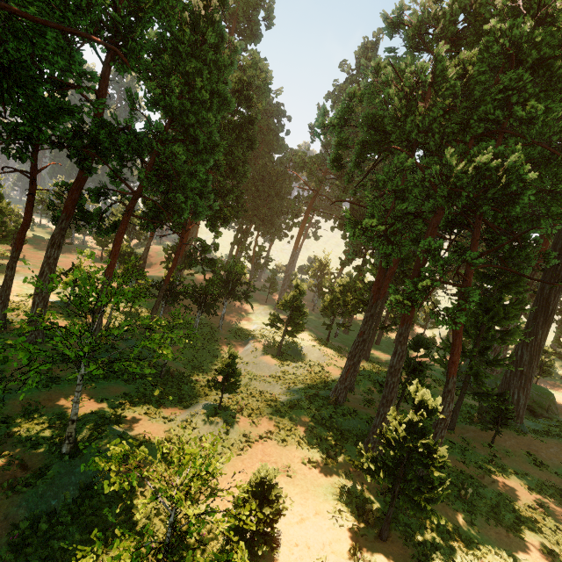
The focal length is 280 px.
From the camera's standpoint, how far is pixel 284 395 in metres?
21.5

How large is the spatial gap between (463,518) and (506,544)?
1.60 metres

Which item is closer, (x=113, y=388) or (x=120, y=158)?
(x=113, y=388)

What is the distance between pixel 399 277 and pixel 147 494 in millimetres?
31978

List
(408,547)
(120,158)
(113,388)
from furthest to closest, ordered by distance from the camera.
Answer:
(120,158) → (113,388) → (408,547)

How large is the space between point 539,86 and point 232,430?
22.7 metres

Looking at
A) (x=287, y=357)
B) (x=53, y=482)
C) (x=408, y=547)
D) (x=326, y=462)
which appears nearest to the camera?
(x=53, y=482)

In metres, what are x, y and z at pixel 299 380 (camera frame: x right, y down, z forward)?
(1.54, 8.52, 24.03)

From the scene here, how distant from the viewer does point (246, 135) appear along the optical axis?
34.3 m

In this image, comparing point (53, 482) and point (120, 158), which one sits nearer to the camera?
point (53, 482)

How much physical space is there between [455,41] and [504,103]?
7157mm

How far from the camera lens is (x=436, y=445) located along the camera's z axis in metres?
10.4

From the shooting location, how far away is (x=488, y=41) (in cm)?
1150

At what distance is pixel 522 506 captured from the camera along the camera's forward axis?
1442 centimetres

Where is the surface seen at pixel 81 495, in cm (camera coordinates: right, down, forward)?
(-717, 771, 1009)

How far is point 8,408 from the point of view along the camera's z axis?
1298cm

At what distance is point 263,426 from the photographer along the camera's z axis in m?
16.1

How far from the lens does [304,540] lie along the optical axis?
10.5m

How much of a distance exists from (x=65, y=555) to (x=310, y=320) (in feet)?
138

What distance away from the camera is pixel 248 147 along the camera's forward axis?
34844mm

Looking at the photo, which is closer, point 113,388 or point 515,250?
point 515,250

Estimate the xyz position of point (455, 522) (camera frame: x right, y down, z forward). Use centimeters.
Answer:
(774, 1074, 1248)

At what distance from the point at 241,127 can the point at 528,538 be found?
39881 mm
